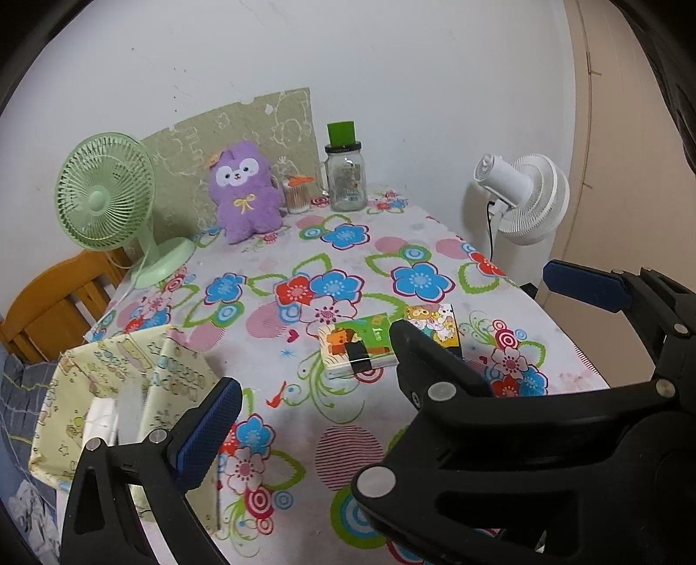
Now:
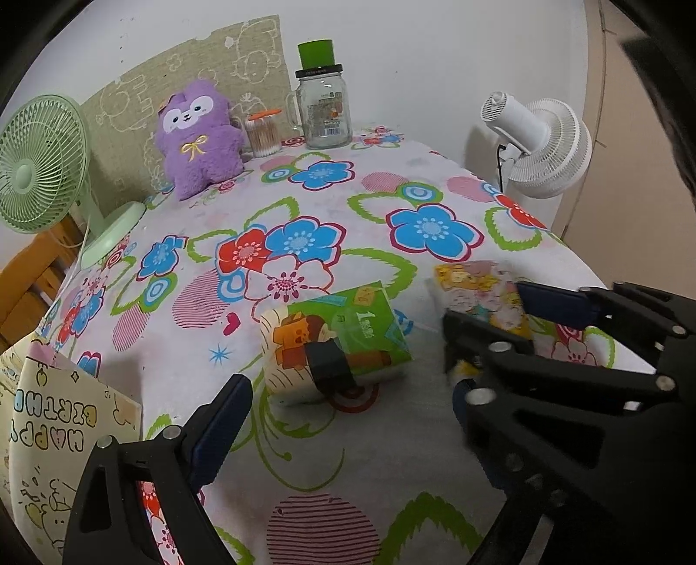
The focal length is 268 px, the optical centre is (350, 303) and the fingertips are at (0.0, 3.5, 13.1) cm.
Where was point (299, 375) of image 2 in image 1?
[342, 358]
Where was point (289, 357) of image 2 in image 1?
[336, 349]
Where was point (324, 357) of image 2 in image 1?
[355, 350]
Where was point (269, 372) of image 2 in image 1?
[325, 357]
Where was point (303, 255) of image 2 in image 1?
[337, 296]
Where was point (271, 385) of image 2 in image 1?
[327, 363]
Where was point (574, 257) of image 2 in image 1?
[523, 295]
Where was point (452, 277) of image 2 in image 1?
[413, 313]
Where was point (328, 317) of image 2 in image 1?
[357, 330]
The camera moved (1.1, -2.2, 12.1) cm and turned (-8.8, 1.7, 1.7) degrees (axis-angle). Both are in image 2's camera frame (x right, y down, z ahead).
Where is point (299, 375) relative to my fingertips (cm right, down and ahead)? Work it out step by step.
Match in image 1: (342, 358)
Lens distortion: small
With the camera's turn undone = (342, 358) rotated by (8.8, -1.7, -1.7) degrees = (335, 316)
Shift in y = 316 - 375 = -59 px
Pixels from centre = 316 - 303 = 13 px
Depth = (focal length × move down - pixels from centre × move ahead) / shift = (268 × (-2.2) - 13 × 12.1) / (-59) = (-589.6 - 157.3) / (-59) = -746.9 / (-59) = 12.7 cm
Right of the camera = (x - centre x) × depth / focal length = (299 - 350) × 12.7 / 268 = -2.4 cm
Down from the camera = (y - centre y) × depth / focal length = (375 - 303) × 12.7 / 268 = 3.4 cm
Offset = (right, down, depth) - fingertips = (-2.4, 3.4, 12.7) - (0.0, 3.5, 13.1) = (-2.4, -0.1, -0.4) cm
Is that point where the fingertips would close? maybe
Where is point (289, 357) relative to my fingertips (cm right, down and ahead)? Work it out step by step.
Match in image 1: (336, 349)
Lens distortion: small
With the camera's turn undone = (336, 349) rotated by (8.8, -1.7, -1.7) degrees = (329, 308)
Shift in y = 308 - 357 = -49 px
Pixels from centre = 308 - 303 = 5 px
Depth = (focal length × move down - pixels from centre × move ahead) / shift = (268 × (-2.2) - 5 × 12.1) / (-49) = (-589.6 - 60.5) / (-49) = -650.1 / (-49) = 13.3 cm
Right of the camera = (x - centre x) × depth / focal length = (289 - 350) × 13.3 / 268 = -3.0 cm
Down from the camera = (y - centre y) × depth / focal length = (357 - 303) × 13.3 / 268 = 2.7 cm
Offset = (right, down, depth) - fingertips = (-3.0, 2.7, 13.3) - (0.0, 3.5, 13.1) = (-3.0, -0.8, 0.2) cm
Is that point where the fingertips would close? maybe
